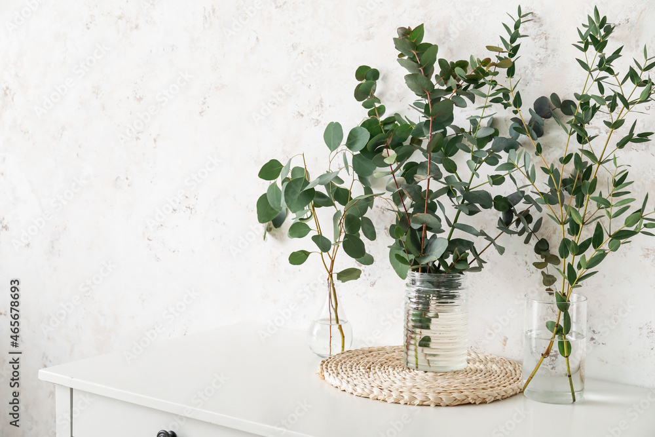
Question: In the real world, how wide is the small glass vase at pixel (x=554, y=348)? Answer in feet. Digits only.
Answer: 0.3

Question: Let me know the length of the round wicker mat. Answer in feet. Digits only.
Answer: 1.2

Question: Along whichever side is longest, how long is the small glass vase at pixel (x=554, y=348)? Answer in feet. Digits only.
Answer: 0.6

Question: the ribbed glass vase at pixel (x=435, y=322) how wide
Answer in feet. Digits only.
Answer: 0.4

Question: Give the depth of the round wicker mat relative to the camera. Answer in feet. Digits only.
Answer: 4.6

